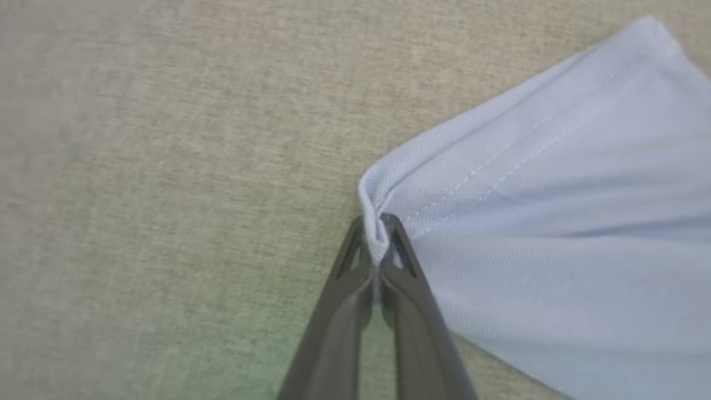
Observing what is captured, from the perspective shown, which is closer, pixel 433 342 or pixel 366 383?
pixel 433 342

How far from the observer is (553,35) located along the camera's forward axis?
4.75 inches

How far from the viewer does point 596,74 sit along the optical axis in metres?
0.117

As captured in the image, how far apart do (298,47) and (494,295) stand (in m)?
0.107

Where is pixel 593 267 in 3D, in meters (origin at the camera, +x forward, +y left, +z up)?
(0.103, -0.074, -0.021)

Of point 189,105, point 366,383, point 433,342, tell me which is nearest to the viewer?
point 433,342

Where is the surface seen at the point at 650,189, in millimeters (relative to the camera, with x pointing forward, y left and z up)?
(107, -97, 3)

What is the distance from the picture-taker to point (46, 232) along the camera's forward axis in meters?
0.111

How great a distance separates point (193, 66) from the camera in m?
0.122

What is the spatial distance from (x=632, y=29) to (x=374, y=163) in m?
0.108

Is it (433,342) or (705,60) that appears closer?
(433,342)

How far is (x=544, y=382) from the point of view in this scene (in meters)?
0.101

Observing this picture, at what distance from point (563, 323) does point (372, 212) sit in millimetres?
68

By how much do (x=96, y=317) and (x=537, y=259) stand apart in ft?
0.456

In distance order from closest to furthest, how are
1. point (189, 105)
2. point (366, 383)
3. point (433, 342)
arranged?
point (433, 342) → point (366, 383) → point (189, 105)

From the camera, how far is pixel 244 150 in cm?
11.4

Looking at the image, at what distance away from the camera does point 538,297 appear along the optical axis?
103 mm

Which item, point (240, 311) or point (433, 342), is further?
point (240, 311)

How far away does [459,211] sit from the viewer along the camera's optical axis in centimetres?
10.8

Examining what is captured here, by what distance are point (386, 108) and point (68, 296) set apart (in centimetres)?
12.0

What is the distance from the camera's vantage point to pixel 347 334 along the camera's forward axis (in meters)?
0.067

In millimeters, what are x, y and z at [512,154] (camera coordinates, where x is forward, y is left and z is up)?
(110, -51, 15)

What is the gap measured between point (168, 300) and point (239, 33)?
9.5 centimetres
